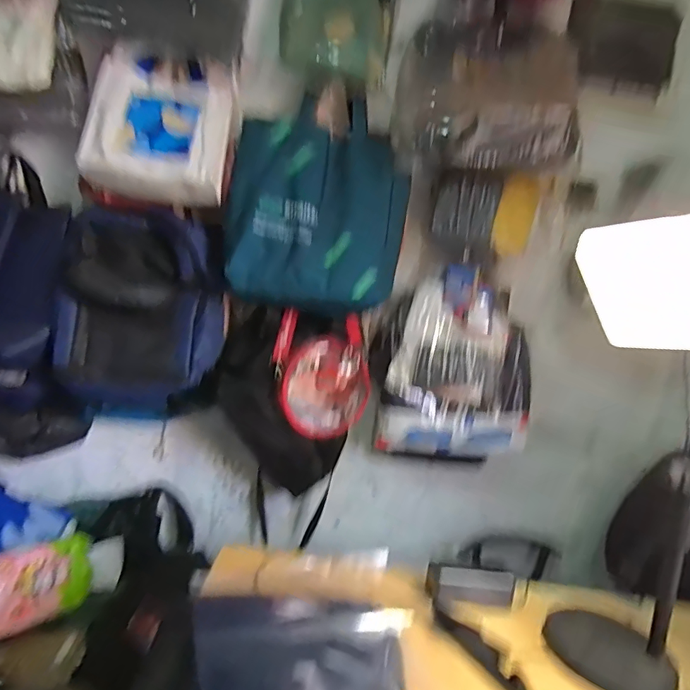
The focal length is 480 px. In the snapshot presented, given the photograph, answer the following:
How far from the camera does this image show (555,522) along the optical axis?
1379 millimetres

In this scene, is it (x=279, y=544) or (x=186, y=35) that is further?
(x=279, y=544)

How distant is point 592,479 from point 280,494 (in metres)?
0.87

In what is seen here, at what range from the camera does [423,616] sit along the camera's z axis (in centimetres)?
69.1

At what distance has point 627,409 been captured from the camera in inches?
50.99

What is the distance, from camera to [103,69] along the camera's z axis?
105.5 centimetres

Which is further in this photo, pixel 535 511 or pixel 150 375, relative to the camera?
pixel 535 511

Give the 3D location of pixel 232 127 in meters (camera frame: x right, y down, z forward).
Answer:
(-0.263, -0.506, 1.121)

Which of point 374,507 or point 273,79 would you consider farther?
point 374,507

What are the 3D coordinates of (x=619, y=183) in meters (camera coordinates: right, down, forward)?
(0.721, -0.424, 1.264)

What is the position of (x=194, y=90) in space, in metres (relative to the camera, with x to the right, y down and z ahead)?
(-0.336, -0.569, 1.076)

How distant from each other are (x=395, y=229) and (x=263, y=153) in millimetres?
349

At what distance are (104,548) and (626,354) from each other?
1.42 m

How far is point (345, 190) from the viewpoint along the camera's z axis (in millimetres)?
1090

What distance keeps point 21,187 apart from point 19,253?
0.633 feet

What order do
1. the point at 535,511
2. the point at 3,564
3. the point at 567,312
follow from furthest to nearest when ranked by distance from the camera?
1. the point at 535,511
2. the point at 567,312
3. the point at 3,564

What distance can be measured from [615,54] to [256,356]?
1.20 m

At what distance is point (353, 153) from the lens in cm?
113.3

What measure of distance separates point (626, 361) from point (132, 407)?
1.29 m

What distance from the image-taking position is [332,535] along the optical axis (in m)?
1.36

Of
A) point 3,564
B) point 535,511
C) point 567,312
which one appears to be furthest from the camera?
point 535,511

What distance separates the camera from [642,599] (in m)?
0.70

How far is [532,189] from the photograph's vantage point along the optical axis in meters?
1.10
